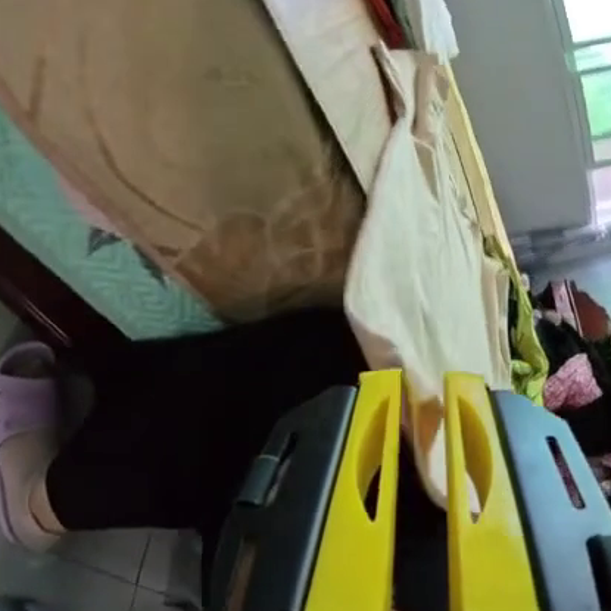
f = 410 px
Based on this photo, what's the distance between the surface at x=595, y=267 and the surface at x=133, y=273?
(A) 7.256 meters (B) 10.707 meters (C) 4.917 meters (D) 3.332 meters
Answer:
(D) 3.332 meters
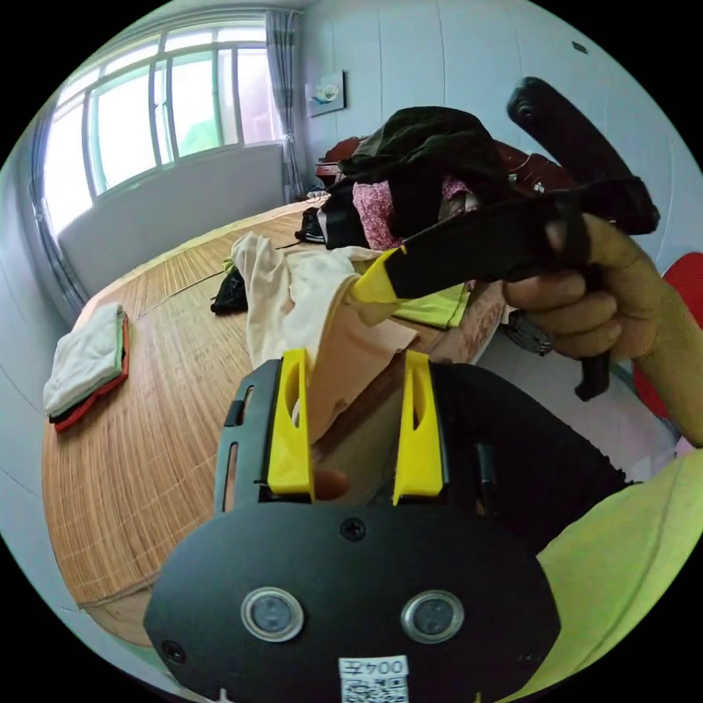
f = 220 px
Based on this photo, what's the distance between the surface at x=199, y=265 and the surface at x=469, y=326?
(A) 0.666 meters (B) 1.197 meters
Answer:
(B) 1.197 meters
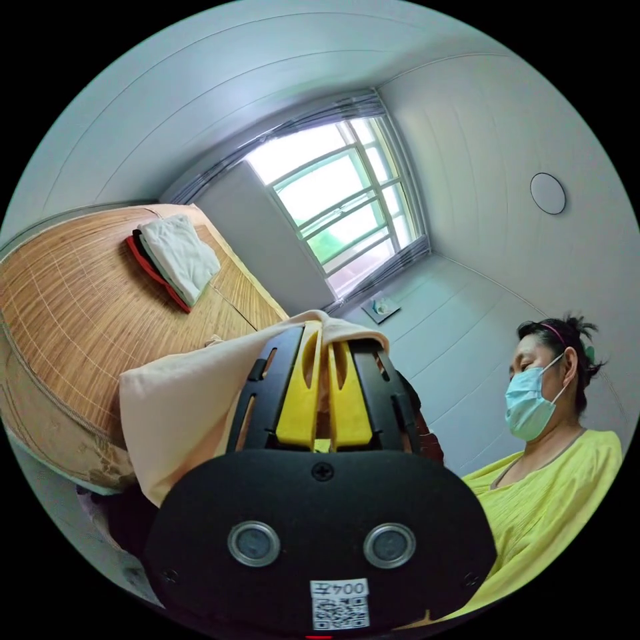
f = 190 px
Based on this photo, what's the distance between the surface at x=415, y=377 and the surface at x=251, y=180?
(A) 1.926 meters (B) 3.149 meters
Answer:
(B) 3.149 meters
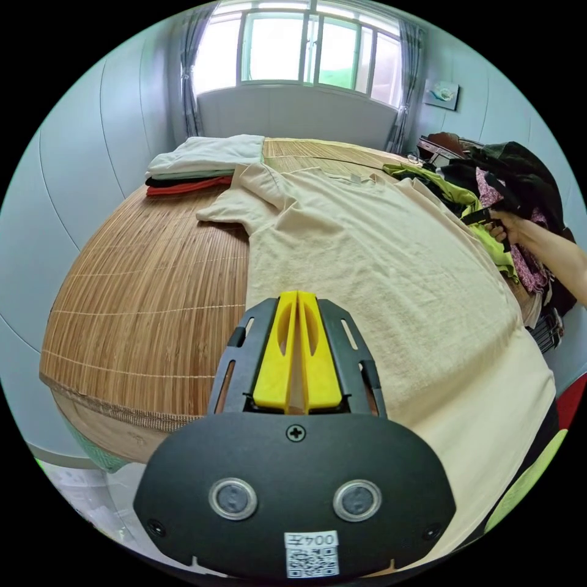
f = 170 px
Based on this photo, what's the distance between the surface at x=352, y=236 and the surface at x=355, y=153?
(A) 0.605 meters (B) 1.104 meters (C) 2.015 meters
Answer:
(B) 1.104 meters
